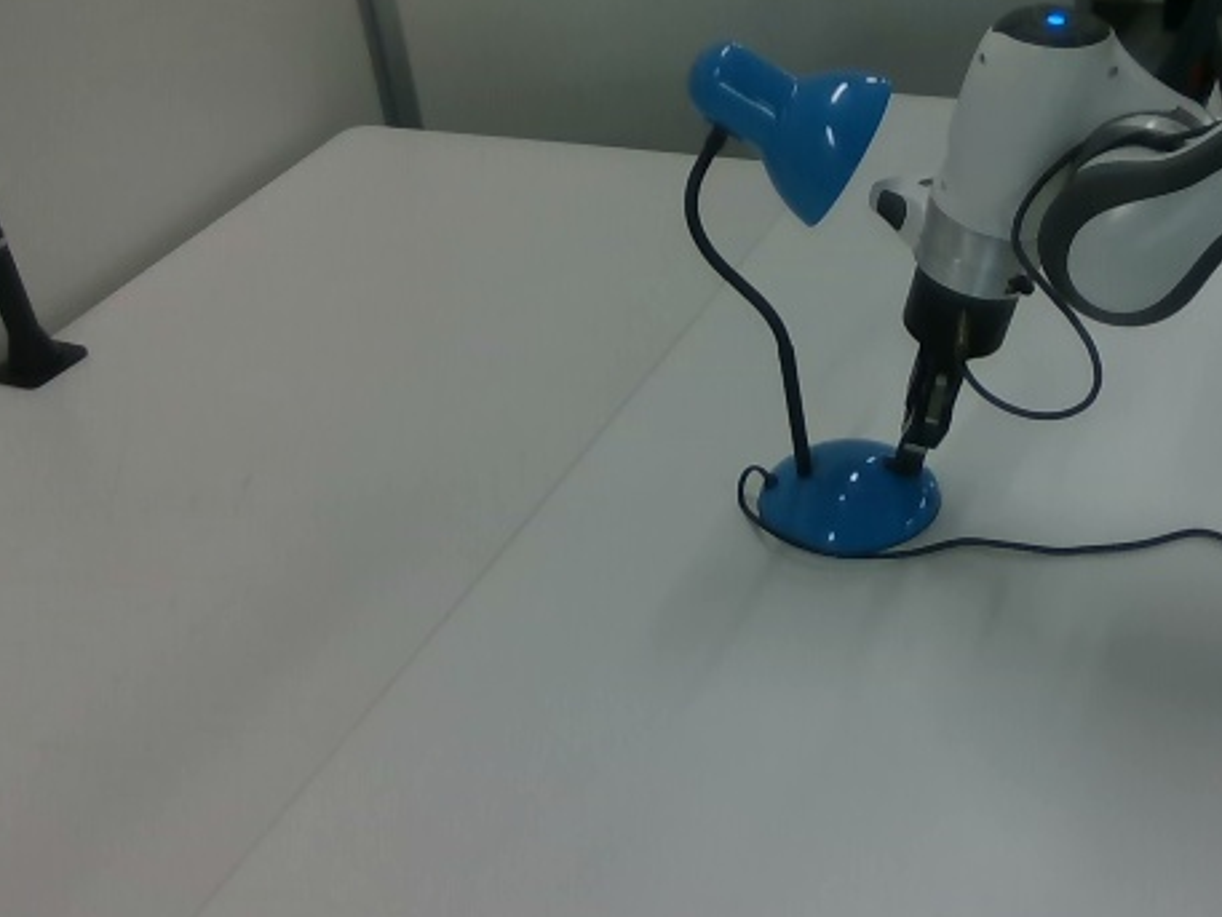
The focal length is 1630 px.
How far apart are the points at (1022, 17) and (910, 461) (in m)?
0.341
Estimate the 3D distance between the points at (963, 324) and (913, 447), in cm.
13.1
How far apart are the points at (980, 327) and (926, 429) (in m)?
0.081
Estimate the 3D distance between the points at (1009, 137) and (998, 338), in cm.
16.0
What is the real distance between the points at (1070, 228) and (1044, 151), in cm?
8.5
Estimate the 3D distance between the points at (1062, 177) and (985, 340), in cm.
13.1
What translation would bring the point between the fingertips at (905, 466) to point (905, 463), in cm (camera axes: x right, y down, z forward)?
-0.1, -0.1, -1.8
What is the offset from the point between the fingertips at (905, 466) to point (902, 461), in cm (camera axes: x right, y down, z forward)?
-0.4, -0.3, -2.1
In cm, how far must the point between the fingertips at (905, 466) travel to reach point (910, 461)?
2.2
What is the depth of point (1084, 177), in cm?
95.8
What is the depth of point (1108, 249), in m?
0.937
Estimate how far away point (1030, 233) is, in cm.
105.2
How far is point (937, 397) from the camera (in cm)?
113.3
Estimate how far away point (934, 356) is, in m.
1.123
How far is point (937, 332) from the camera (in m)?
1.112
